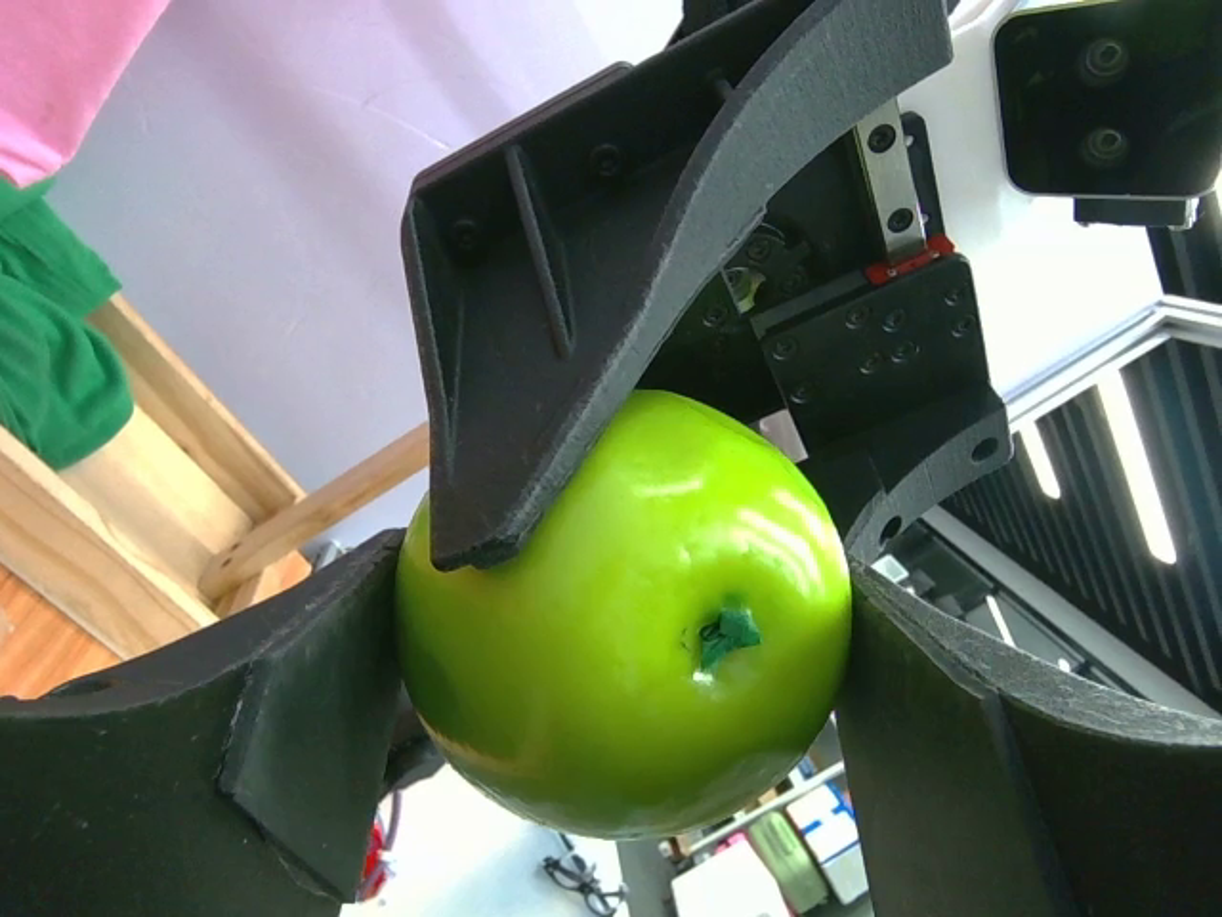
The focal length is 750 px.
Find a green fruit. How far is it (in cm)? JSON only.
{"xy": [625, 679], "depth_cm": 9.8}
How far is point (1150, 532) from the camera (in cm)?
332.0
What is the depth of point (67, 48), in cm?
27.5
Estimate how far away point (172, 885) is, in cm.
7.2
